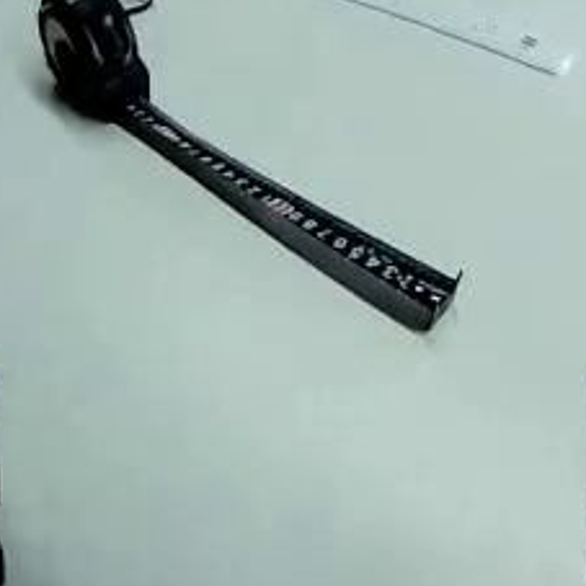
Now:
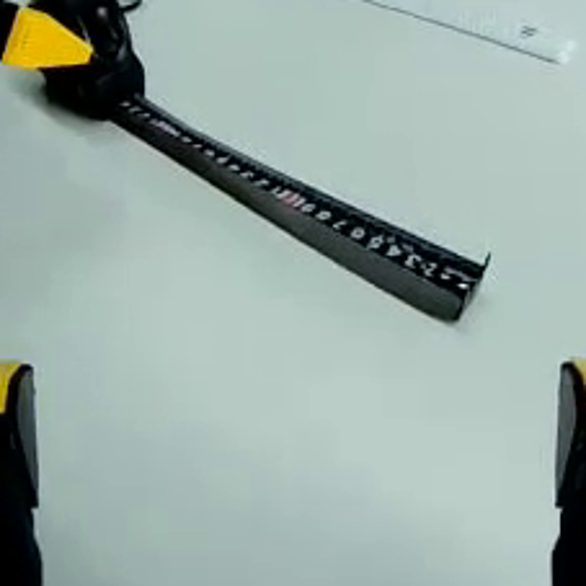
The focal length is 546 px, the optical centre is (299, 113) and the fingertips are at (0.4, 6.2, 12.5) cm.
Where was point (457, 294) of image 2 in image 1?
[429, 306]
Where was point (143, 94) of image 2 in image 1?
[148, 97]
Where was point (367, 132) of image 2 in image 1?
[360, 143]
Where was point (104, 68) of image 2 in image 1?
[110, 74]
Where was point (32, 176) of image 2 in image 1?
[39, 177]
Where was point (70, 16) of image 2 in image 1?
[78, 25]
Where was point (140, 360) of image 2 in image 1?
[130, 357]
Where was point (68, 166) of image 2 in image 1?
[73, 168]
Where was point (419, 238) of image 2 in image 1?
[396, 250]
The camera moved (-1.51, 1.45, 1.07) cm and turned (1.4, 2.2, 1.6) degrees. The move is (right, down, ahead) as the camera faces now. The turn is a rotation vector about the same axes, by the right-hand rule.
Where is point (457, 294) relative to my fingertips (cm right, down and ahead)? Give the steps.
Match in image 1: (429, 306)
Lens distortion: large, but it has little effect on this depth
Corrected for the turn = (429, 306) rotated by (-1.4, -2.2, -1.6) degrees = (414, 316)
Parallax in x = 414 - 457 = -43 px
Pixels from centre = 414 - 299 = 115 px
Depth = (focal length * move right - pixels from centre * move ahead) / parallax = (546 * (-1.51) - 115 * 1.07) / (-43) = (-824.46 - 123.05) / (-43) = -947.51 / (-43) = 22.0 cm
Right of the camera ≈ 6.8 cm
Down from the camera ≈ 7.8 cm
From the fingertips = (right, down, depth) - fingertips = (6.8, 7.8, 22.0) - (0.4, 6.2, 12.5) = (6.4, 1.6, 9.5) cm
Between the fingers? no
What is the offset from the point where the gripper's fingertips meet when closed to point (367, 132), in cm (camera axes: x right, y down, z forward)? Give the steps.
Match in image 1: (360, 143)
Lens distortion: small
Corrected for the turn = (360, 143) rotated by (-1.4, -2.2, -1.6) degrees = (340, 155)
Parallax in x = 340 - 367 = -27 px
Pixels from centre = 340 - 299 = 41 px
Depth = (focal length * move right - pixels from centre * move ahead) / parallax = (546 * (-1.51) - 41 * 1.07) / (-27) = (-824.46 - 43.87) / (-27) = -868.33 / (-27) = 32.2 cm
Right of the camera = (x - centre x) * depth / focal length = (367 - 299) * 32.2 / 546 = 4.0 cm
Down from the camera = (y - centre y) * depth / focal length = (132 - 113) * 32.2 / 546 = 1.1 cm
From the fingertips = (right, down, depth) - fingertips = (4.0, 1.1, 32.2) - (0.4, 6.2, 12.5) = (3.6, -5.1, 19.7) cm
Between the fingers? no
